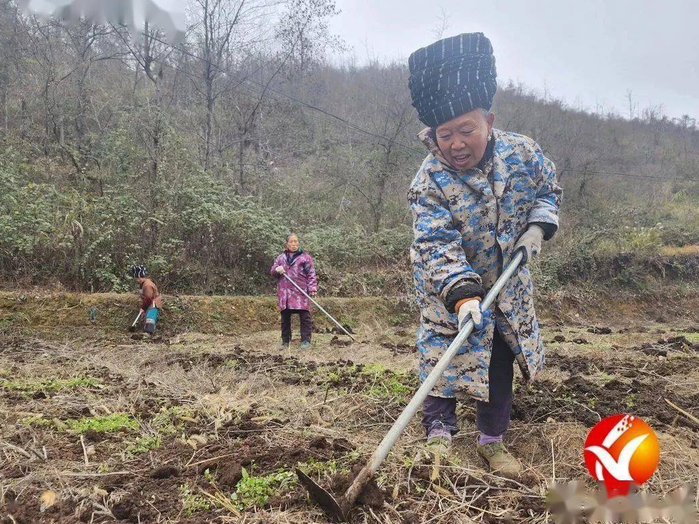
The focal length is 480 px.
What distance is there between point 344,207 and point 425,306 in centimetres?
1374

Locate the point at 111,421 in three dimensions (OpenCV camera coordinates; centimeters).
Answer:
(-141, 94, 282)

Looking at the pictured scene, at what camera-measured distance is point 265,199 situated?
46.0ft

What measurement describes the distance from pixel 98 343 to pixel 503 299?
717cm

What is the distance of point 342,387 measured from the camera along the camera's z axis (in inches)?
156

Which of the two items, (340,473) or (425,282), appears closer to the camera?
(340,473)

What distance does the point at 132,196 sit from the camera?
10491 mm

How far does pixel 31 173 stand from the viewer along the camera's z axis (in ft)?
35.9

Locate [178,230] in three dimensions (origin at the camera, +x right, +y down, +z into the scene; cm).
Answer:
(-384, -72, 1075)

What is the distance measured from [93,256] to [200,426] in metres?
7.90

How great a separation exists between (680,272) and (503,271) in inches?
599

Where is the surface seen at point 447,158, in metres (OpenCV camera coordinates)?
(0.53, -0.56, 2.59)

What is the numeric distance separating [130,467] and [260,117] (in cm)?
1443

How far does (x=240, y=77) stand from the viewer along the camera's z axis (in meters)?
14.4

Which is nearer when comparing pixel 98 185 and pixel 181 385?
pixel 181 385

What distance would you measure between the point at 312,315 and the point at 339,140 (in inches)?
493

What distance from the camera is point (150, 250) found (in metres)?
10.1

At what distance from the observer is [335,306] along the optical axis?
10.8 m

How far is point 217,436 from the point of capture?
2.50m

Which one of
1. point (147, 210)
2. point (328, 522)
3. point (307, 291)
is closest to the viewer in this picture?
point (328, 522)

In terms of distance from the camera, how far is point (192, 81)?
44.7 ft

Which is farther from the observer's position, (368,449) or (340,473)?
(368,449)

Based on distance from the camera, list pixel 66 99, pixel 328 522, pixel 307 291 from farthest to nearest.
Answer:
pixel 66 99 → pixel 307 291 → pixel 328 522
